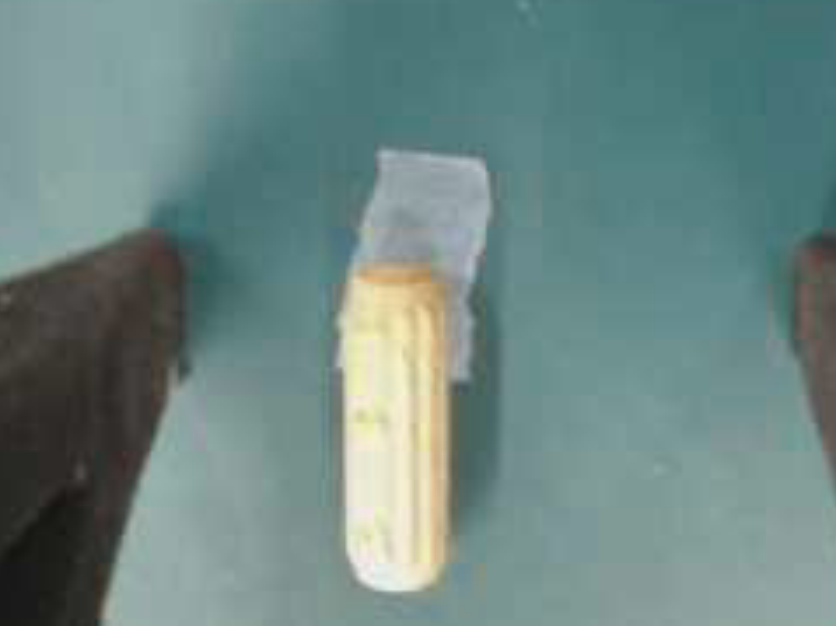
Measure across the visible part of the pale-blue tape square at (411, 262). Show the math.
Physical size ≈ 1.0 cm
Edges: (355, 255), (480, 272)
Size in the image = √((480 − 355)² + (272 − 255)²) = 126 px
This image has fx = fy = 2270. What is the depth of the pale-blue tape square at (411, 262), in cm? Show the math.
Distance = focal length × physical size / size in the image = 2270 × 1.0 / 126 = 18.0 cm
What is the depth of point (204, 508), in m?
0.190
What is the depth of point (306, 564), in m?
0.191
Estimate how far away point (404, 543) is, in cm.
18.2
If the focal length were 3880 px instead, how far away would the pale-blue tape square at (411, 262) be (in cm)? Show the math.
Distance = focal length × physical size / size in the image = 3880 × 1.0 / 126 = 30.8 cm
